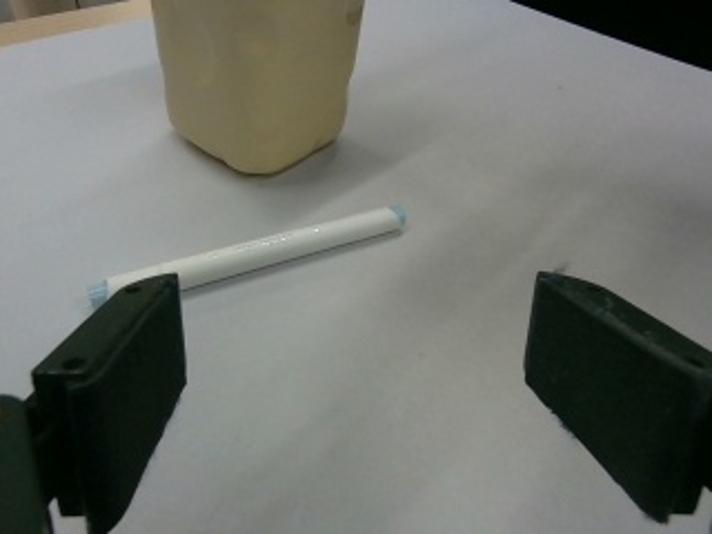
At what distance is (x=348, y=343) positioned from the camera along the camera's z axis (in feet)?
0.644

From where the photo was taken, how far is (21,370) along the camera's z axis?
164 millimetres

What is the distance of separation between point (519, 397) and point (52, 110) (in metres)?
0.301

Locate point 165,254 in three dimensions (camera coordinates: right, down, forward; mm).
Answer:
(-87, -6, 213)

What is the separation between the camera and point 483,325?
214mm

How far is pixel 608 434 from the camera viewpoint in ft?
0.271

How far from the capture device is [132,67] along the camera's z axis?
32.8 cm

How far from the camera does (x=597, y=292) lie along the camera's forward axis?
9.0cm

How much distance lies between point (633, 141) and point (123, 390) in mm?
381

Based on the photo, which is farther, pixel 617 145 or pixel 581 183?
pixel 617 145

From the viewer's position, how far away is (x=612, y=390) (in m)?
0.081

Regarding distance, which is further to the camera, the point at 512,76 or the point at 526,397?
the point at 512,76

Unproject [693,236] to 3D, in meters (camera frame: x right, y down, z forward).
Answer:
(0.188, -0.017, 0.284)

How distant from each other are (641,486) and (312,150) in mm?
227

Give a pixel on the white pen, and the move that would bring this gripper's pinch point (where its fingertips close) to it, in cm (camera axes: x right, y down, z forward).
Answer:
(252, 254), offset (-4.6, -1.3, 9.4)

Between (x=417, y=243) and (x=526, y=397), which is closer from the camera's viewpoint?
(x=526, y=397)

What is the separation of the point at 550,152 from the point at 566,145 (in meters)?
0.018

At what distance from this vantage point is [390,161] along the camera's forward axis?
0.292m
